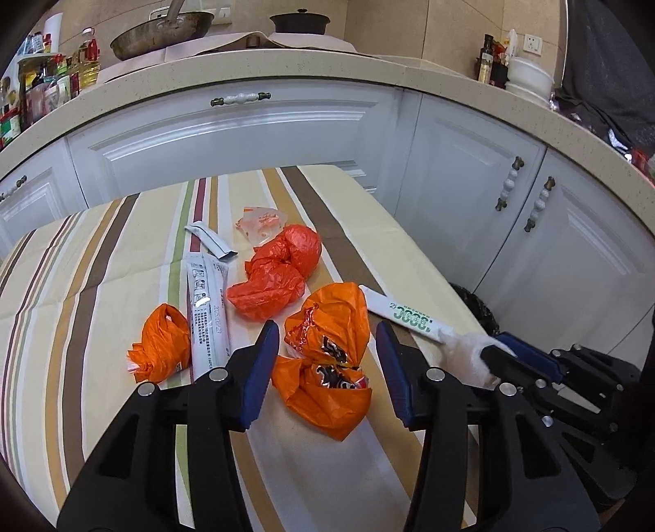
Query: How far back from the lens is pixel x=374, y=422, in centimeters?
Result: Pixel x=374, y=422 lies at roughly 13.9 cm from the camera.
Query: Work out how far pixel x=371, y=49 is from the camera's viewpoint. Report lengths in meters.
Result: Along the camera's viewing axis, pixel x=371, y=49 is 0.690 m out.
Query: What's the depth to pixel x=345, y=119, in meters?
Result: Measured from the camera, pixel x=345, y=119 is 0.539 m away.
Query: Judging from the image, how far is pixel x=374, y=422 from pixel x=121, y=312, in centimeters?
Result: The distance separating pixel x=374, y=422 and pixel x=121, y=312 is roughly 23.3 cm.
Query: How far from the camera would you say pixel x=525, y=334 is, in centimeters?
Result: Pixel x=525, y=334 appears at a camera distance of 41.5 cm.
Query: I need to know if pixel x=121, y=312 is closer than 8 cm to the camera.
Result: No.
